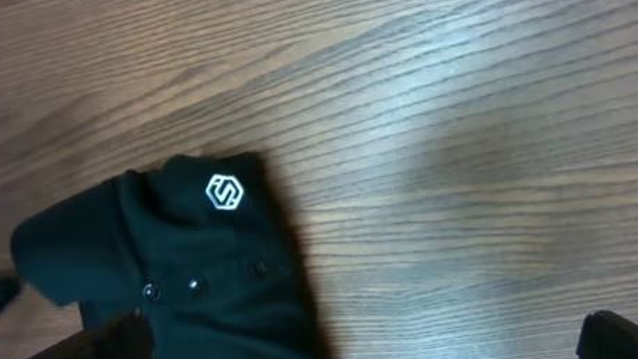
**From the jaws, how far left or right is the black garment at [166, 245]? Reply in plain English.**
The lateral move that lines the hand up with the black garment at [166, 245] is 0.132 metres left.

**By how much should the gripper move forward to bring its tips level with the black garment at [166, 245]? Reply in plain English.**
The forward offset of the black garment at [166, 245] from the gripper's fingertips along the gripper's pointing direction is 0.179 metres.

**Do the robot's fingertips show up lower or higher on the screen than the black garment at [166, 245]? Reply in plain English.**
In the photo, the robot's fingertips appear lower than the black garment at [166, 245].

